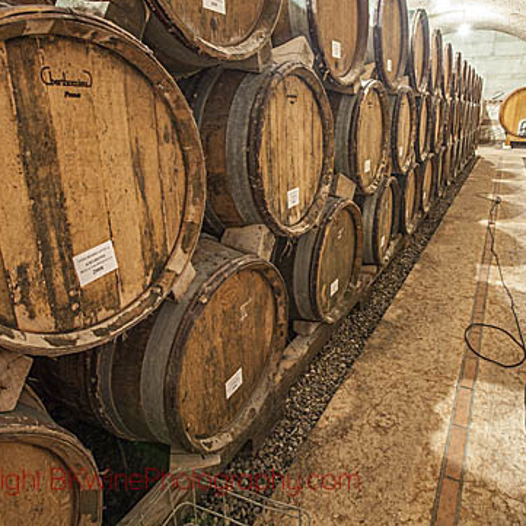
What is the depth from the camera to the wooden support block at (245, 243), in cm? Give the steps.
Edge pixels: (223, 232), (274, 250)
Real size across the view ≈ 26.3 cm
Apparent size = √((274 - 223)² + (250 - 232)²) = 54 px
Focal length ≈ 400 px
Distance = focal length · real size / apparent size = 400 · 26.3 / 54 = 194.8 cm
